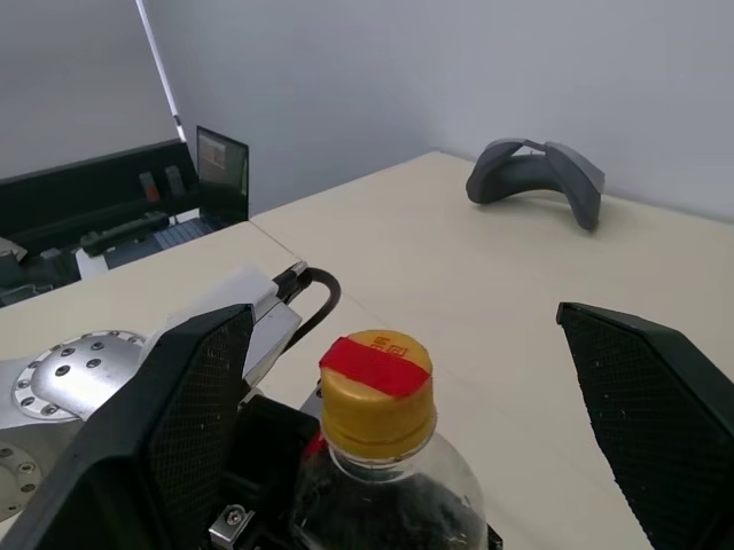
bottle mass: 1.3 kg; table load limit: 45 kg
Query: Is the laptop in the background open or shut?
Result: It's open.
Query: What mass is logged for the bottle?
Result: The bottle's mass is logged as 1.3 kg.
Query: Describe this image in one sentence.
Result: A wrist-camera view shows two black gripper fingers on either side of a clear bottle with a gold cap, with a pale tabletop, a dark grey curved object and a laptop beyond.
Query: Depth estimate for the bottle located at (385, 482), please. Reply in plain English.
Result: About 10.5 cm from the camera.
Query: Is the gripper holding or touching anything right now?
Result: The bottle sits between the open fingers, but they don't appear to be gripping it.
